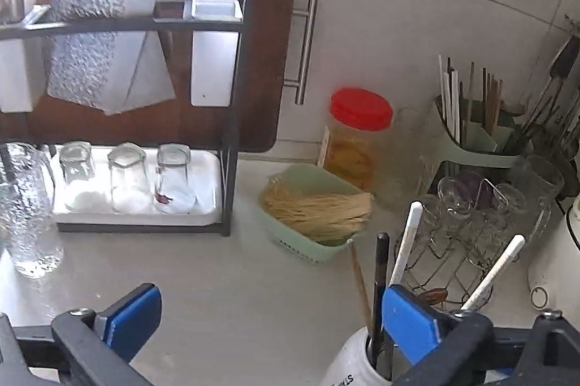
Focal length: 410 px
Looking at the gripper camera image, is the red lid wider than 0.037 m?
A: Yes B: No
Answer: A
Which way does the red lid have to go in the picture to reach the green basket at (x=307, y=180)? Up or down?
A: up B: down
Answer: B
